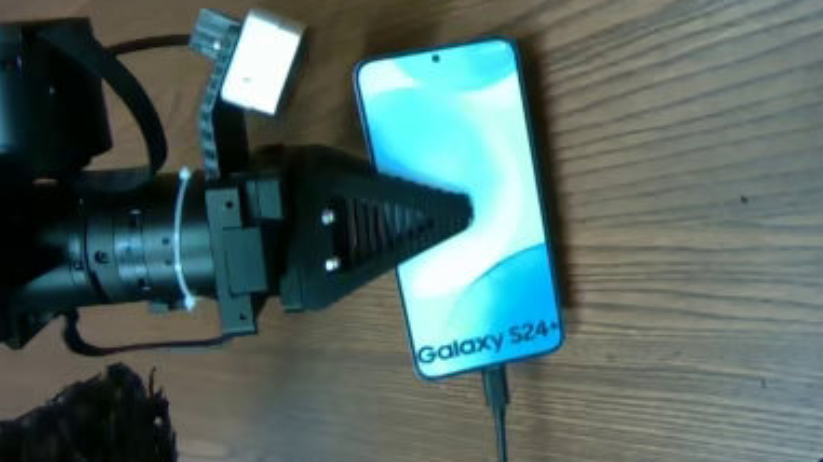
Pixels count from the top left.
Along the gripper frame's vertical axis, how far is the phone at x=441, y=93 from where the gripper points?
4.2 cm down
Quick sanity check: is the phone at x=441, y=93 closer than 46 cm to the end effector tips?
yes
